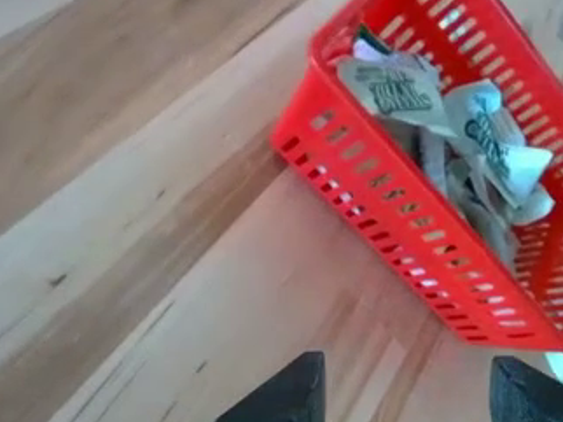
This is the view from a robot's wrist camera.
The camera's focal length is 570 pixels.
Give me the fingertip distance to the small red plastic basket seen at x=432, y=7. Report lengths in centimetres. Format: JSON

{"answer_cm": 20.1}

